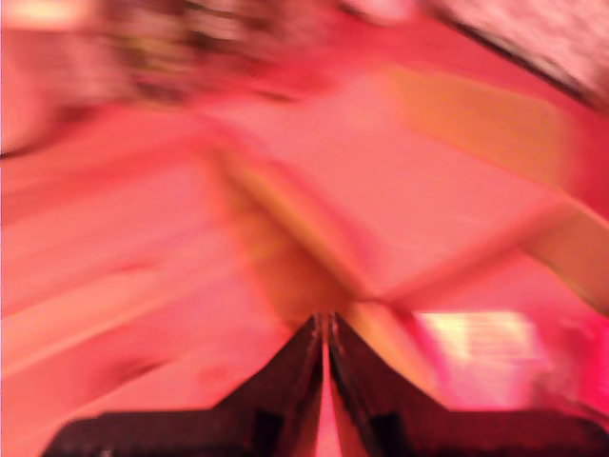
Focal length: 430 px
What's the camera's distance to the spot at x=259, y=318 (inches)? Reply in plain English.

The camera is separated from the spot at x=259, y=318 by 12.7 inches.

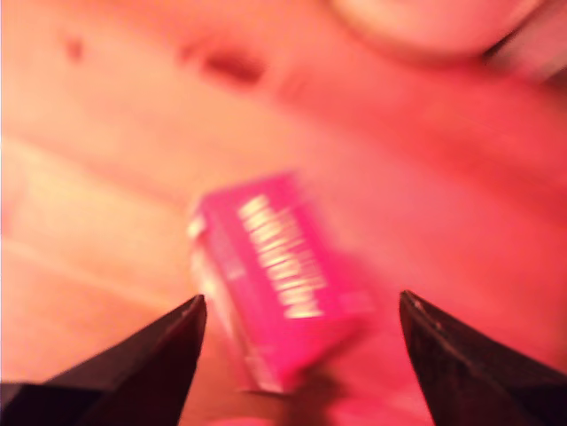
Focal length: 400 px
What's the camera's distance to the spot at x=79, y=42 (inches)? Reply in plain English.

The camera is separated from the spot at x=79, y=42 by 9.1 inches.

